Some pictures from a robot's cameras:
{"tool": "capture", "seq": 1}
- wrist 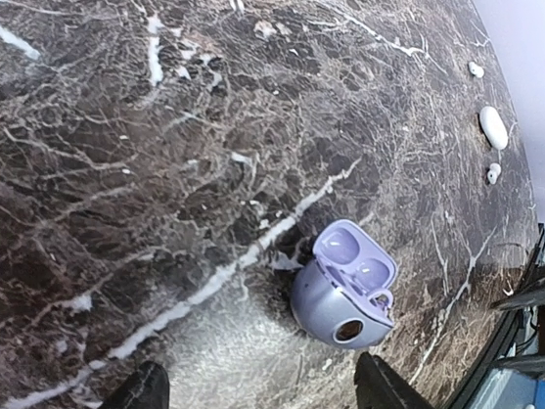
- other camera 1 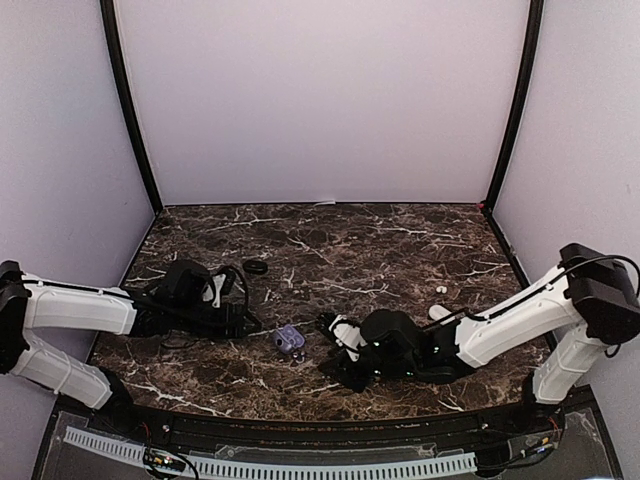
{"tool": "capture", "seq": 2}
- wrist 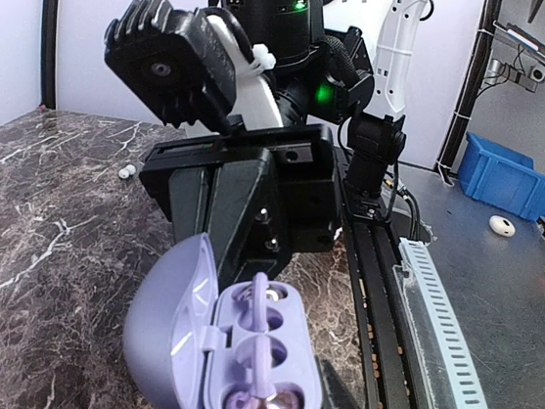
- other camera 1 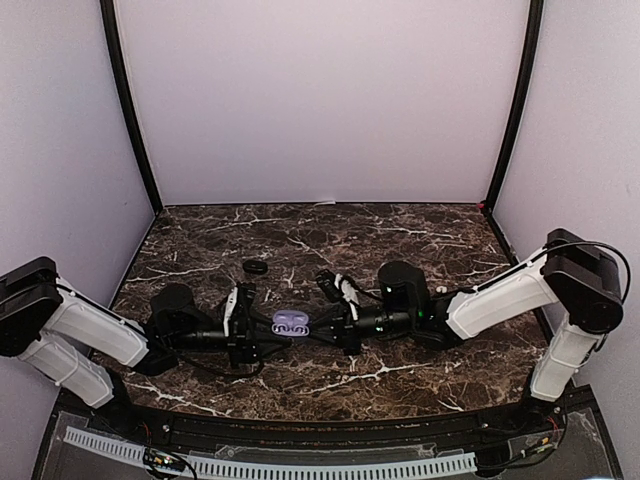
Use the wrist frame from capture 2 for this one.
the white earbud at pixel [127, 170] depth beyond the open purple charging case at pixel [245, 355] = 39 centimeters
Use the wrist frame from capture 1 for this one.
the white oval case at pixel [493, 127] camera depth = 36 centimeters
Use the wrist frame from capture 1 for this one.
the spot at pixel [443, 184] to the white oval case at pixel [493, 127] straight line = 17 centimeters
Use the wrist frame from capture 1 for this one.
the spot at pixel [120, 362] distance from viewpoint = 11 centimeters
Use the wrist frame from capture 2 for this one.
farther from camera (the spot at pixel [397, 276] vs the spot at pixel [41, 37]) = The spot at pixel [41, 37]
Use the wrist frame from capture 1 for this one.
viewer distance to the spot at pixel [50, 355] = 10 centimeters
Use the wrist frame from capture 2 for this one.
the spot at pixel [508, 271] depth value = 43 centimeters
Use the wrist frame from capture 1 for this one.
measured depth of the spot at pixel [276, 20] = 18 centimeters
